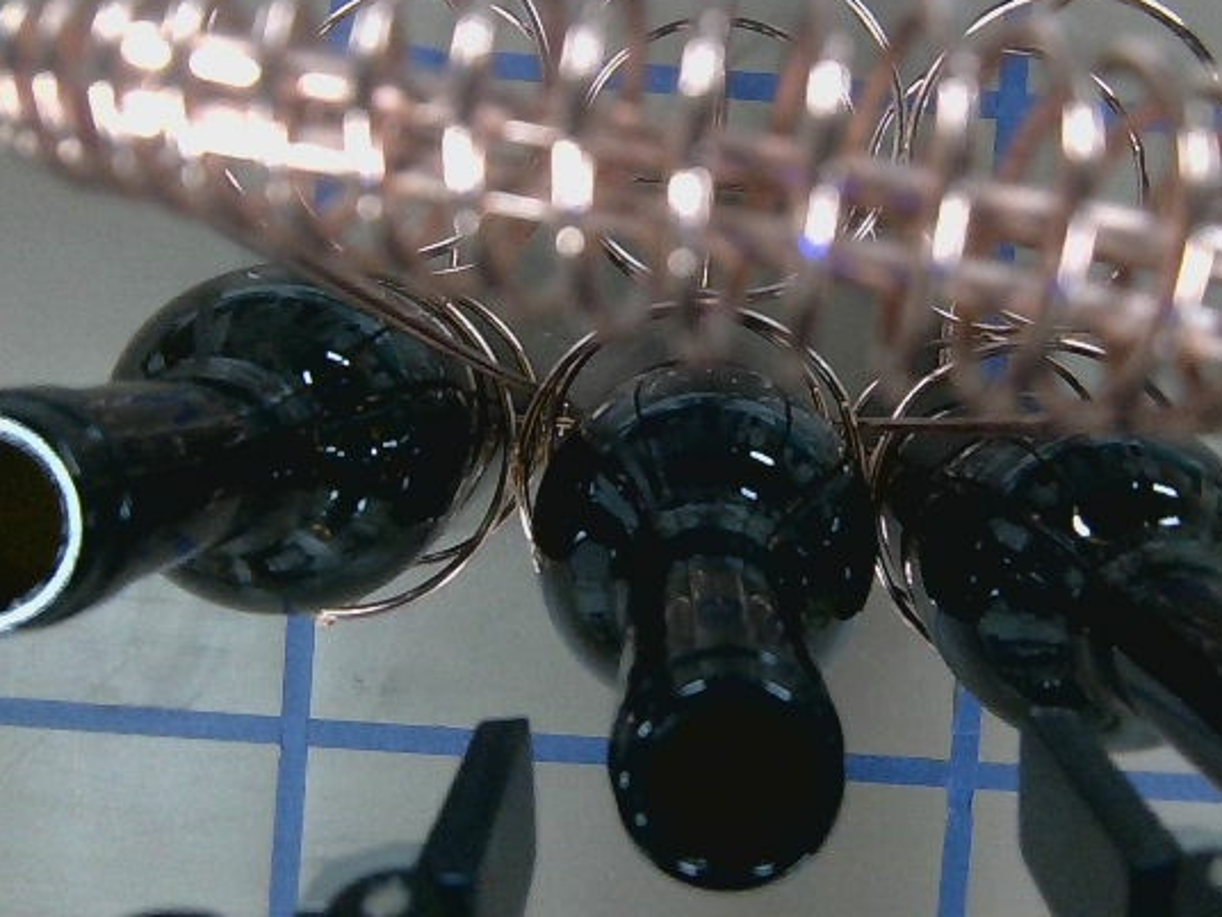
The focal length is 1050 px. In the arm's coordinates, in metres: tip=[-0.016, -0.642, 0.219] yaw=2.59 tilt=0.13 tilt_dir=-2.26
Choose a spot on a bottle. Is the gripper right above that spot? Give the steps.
Bottle: pixel (274, 448)
Where the gripper would land: (773, 759)
Error right in the image: about -0.078 m
Error up in the image: about 0.048 m
Image right, in the arm's axes = (cos(yaw), sin(yaw)) = (cos(2.59), sin(2.59)) = (-0.852, 0.524)
Image up, in the arm's axes = (-sin(yaw), cos(yaw)) = (-0.524, -0.852)
Move = error right * image right + error up * image up = -0.078 * (-0.852, 0.524) + 0.048 * (-0.524, -0.852) = (0.041, -0.082) m
New position = tip + move = (-0.016, -0.642) + (0.041, -0.082) = (0.025, -0.724) m
Distance to move = sqrt(0.041^2 + (-0.082)^2) = 0.092 m
Lined up (within 0.02 m)? 0.092 >= 0.02, so no
